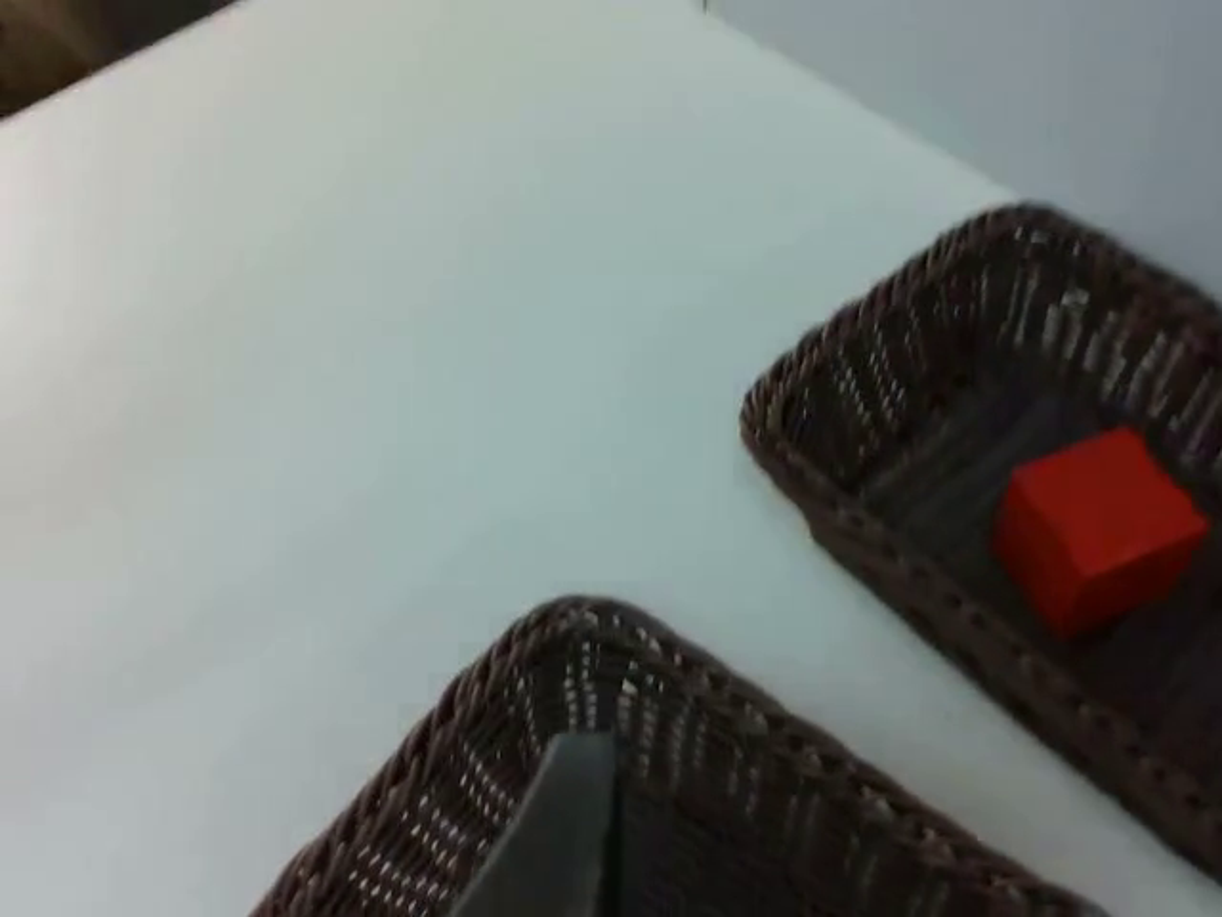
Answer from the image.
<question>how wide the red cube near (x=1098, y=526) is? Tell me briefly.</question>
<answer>About 69 millimetres.</answer>
